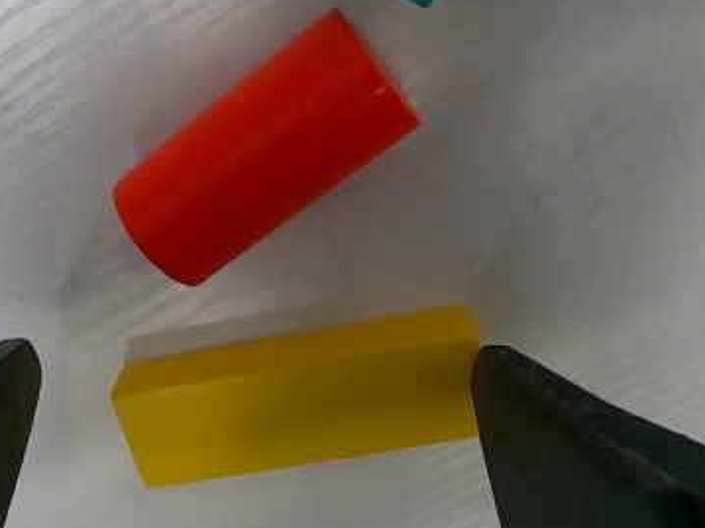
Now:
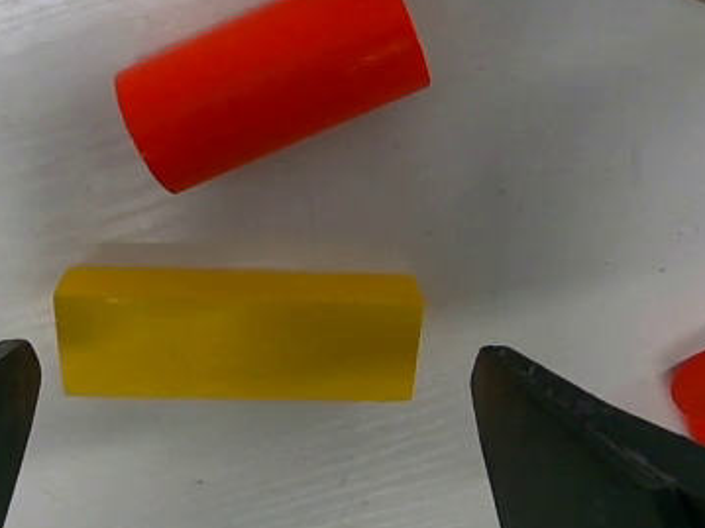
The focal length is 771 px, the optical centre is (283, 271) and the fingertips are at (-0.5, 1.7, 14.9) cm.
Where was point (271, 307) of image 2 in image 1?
[320, 367]
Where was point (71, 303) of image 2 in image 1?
[130, 401]
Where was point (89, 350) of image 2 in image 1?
[156, 442]
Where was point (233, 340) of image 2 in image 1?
[291, 409]
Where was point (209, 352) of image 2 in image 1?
[268, 422]
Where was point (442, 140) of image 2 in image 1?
[460, 164]
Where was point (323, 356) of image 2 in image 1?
[384, 407]
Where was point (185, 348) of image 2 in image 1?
[246, 425]
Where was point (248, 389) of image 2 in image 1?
[318, 453]
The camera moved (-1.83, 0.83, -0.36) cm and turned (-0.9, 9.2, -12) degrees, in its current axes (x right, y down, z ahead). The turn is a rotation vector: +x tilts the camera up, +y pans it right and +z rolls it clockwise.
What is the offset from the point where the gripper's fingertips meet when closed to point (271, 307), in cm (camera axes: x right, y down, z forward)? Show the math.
In image 1: (320, 367)
Lens distortion: small
Corrected for the turn = (320, 367) rotated by (0.9, -9.2, 12) degrees = (177, 348)
Shift in x = 177 - 271 = -94 px
Pixels from centre = 177 - 283 = -106 px
Depth = (focal length * move right - pixels from centre * move ahead) / shift = (771 * (-1.83) - (-106) * (-0.36)) / (-94) = (-1410.93 - 38.16) / (-94) = -1449.09 / (-94) = 15.4 cm
Right of the camera = (x - centre x) * depth / focal length = (271 - 283) * 15.4 / 771 = -0.2 cm
Down from the camera = (y - centre y) * depth / focal length = (307 - 271) * 15.4 / 771 = 0.7 cm
Offset = (right, down, depth) - fingertips = (-0.2, 0.7, 15.4) - (-0.5, 1.7, 14.9) = (0.3, -1.0, 0.5) cm
Is that point where the fingertips would close? maybe
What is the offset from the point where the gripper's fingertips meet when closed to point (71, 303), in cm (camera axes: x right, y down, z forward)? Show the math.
In image 1: (130, 401)
Lens distortion: small
Corrected for the turn = (130, 401) rotated by (0.9, -9.2, 12) degrees = (-27, 345)
Shift in x = -27 - 71 = -98 px
Pixels from centre = -27 - 283 = -310 px
Depth = (focal length * move right - pixels from centre * move ahead) / shift = (771 * (-1.83) - (-310) * (-0.36)) / (-98) = (-1410.93 - 111.6) / (-98) = -1522.53 / (-98) = 15.5 cm
Right of the camera = (x - centre x) * depth / focal length = (71 - 283) * 15.5 / 771 = -4.3 cm
Down from the camera = (y - centre y) * depth / focal length = (303 - 271) * 15.5 / 771 = 0.6 cm
Offset = (right, down, depth) - fingertips = (-4.3, 0.6, 15.5) - (-0.5, 1.7, 14.9) = (-3.8, -1.1, 0.6) cm
Is that point where the fingertips would close? maybe
